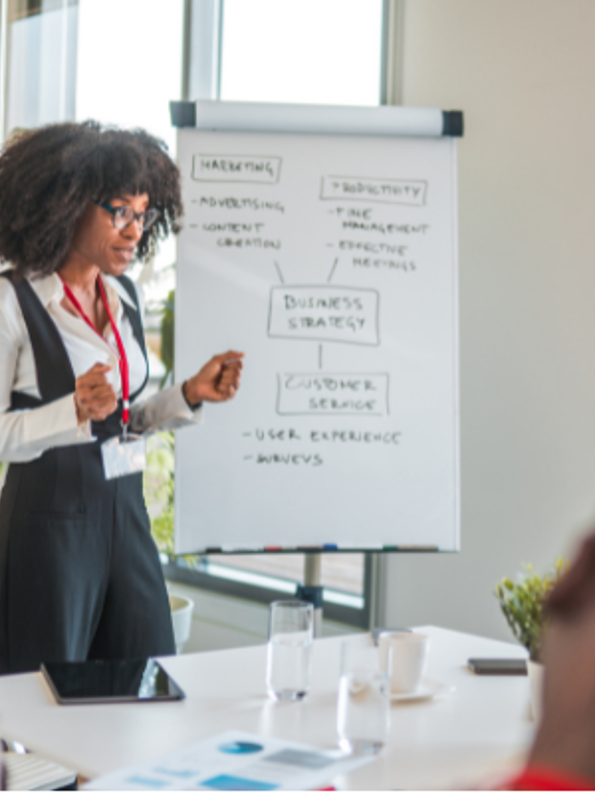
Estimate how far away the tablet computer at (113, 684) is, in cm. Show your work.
Endpoints: (46, 683), (173, 679)
Real span ≈ 18.9 cm
Span in the image = √((173 - 46)² + (683 - 679)²) = 127 px
Focal length ≈ 1140 px
Distance = focal length · real span / span in the image = 1140 · 18.9 / 127 = 169.7 cm
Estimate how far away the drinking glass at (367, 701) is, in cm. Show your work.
Endpoints: (364, 635), (359, 750)
Real span ≈ 14.5 cm
Span in the image = √((364 - 359)² + (750 - 635)²) = 115 px
Distance = focal length · real span / span in the image = 1140 · 14.5 / 115 = 143.7 cm
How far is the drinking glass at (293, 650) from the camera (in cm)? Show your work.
Endpoints: (295, 599), (287, 701)
Real span ≈ 14.7 cm
Span in the image = √((295 - 287)² + (701 - 599)²) = 102 px
Distance = focal length · real span / span in the image = 1140 · 14.7 / 102 = 164.3 cm
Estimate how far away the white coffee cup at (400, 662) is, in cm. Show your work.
Endpoints: (402, 630), (402, 694)
Real span ≈ 9.4 cm
Span in the image = 694 - 630 = 64 px
Distance = focal length · real span / span in the image = 1140 · 9.4 / 64 = 167.4 cm
